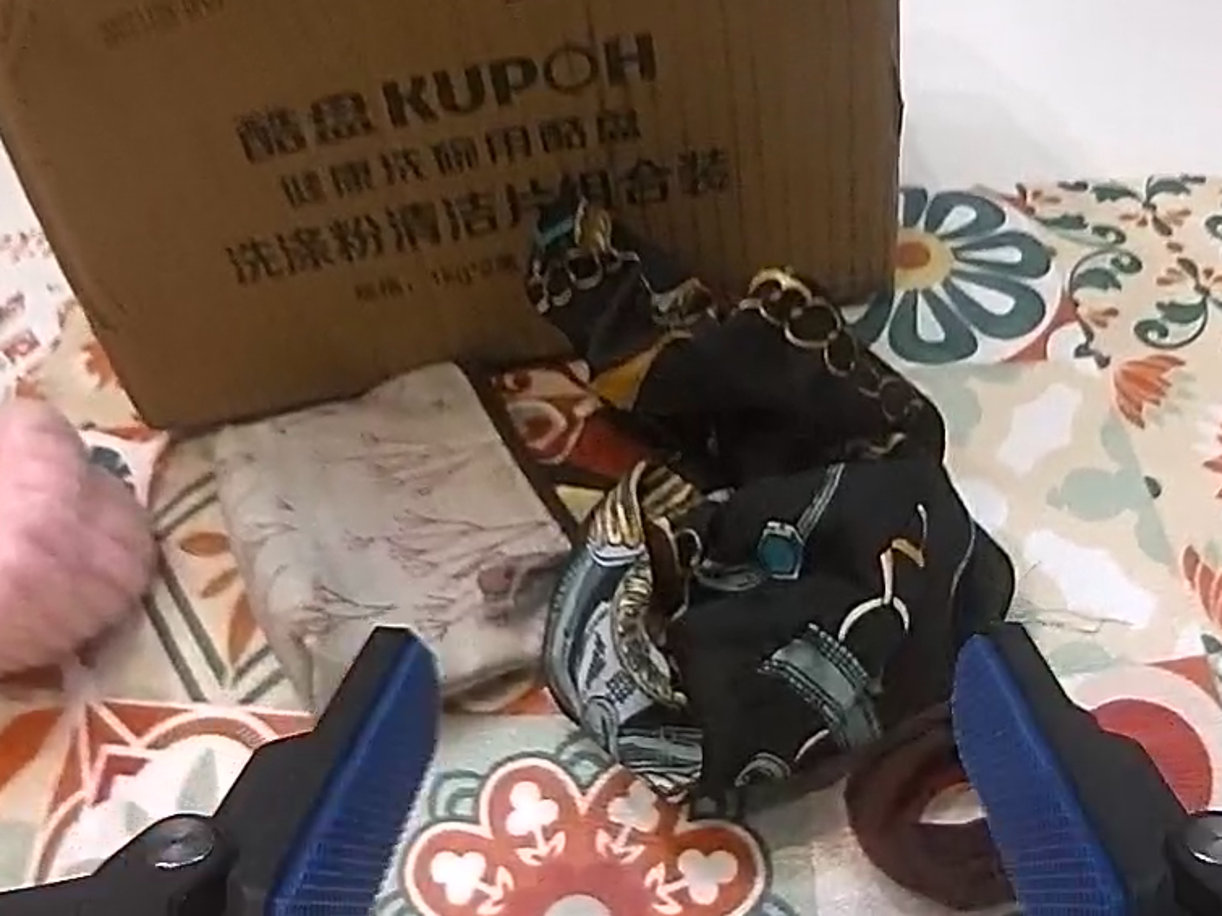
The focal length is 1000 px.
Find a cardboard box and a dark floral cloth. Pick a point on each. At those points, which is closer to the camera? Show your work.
Cardboard box: at (297, 70), depth: about 21.0 cm
Dark floral cloth: at (774, 589), depth: about 17.2 cm
Depths: 17.2 < 21.0
Closer to the camera: dark floral cloth
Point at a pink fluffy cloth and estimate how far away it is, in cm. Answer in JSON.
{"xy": [0, 552], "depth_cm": 18.8}
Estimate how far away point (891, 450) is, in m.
0.191
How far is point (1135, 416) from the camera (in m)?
0.249
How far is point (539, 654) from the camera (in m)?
0.205
